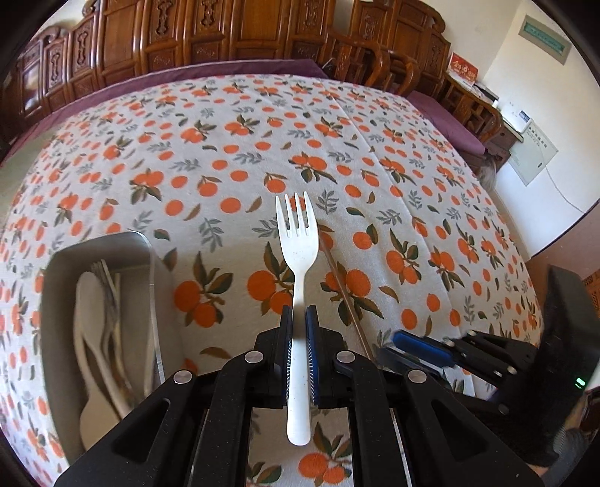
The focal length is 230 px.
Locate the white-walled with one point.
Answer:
(525,56)

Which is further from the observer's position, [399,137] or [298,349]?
[399,137]

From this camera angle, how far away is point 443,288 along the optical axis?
0.23m

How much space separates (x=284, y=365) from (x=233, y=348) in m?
0.10

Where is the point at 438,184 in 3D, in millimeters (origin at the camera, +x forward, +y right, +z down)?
(323, 232, -119)

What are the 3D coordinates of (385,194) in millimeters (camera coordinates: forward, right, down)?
(276, 110, -78)

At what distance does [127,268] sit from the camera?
167mm

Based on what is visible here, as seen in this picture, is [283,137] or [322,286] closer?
[322,286]

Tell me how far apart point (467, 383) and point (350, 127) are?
40.9 cm

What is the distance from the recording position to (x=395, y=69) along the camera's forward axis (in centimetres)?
65.5

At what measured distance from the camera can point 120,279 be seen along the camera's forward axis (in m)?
0.16

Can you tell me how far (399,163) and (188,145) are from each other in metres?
0.32

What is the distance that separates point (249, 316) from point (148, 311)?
0.289 ft

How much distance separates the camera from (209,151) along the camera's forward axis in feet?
0.85

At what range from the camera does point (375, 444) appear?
0.131 feet

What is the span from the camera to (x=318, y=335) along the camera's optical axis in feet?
0.30

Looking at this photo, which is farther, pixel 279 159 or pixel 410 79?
pixel 410 79

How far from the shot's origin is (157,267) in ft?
0.45
